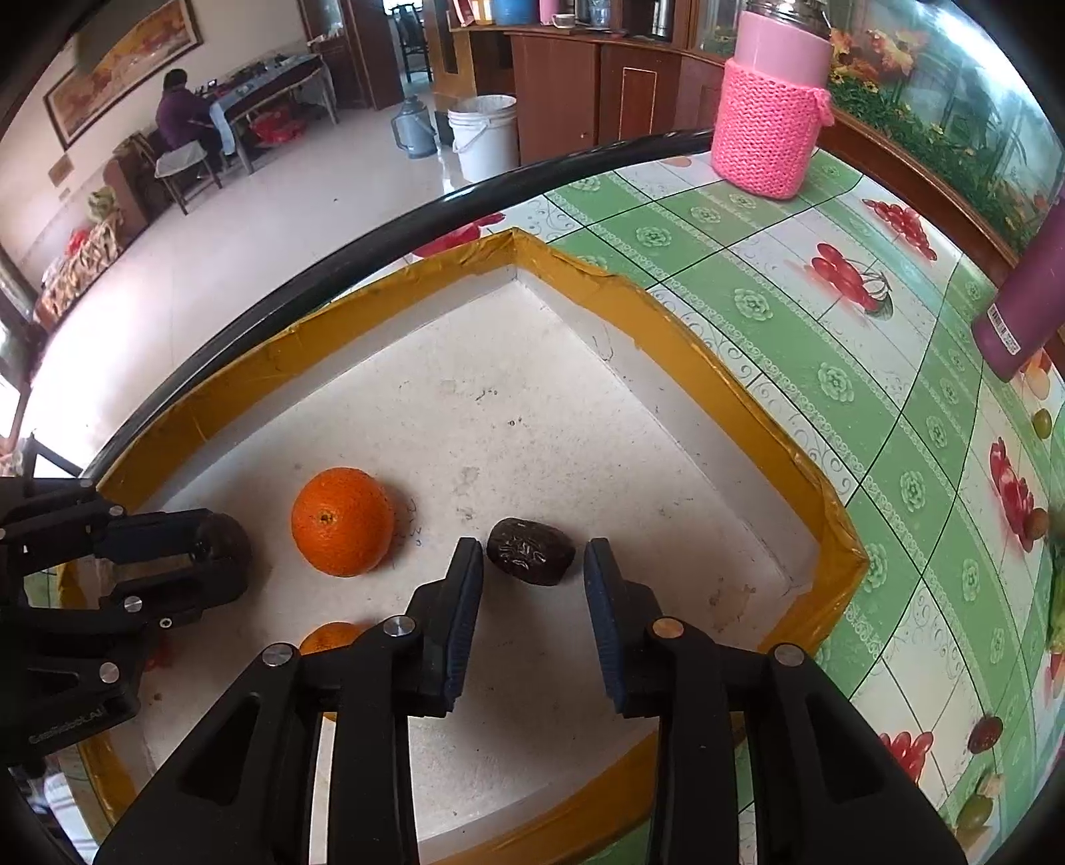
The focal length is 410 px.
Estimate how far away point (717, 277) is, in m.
0.183
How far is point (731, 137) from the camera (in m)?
0.201
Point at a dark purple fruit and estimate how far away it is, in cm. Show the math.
Location: (530, 551)
Edges: (491, 533), (568, 566)
Apparent span = sqrt((568 - 491)^2 + (566 - 533)^2) = 84 px
Actual span ≈ 2.5 cm
Depth = focal length * actual span / apparent span = 410 * 2.5 / 84 = 12.2 cm
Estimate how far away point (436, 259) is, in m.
0.151
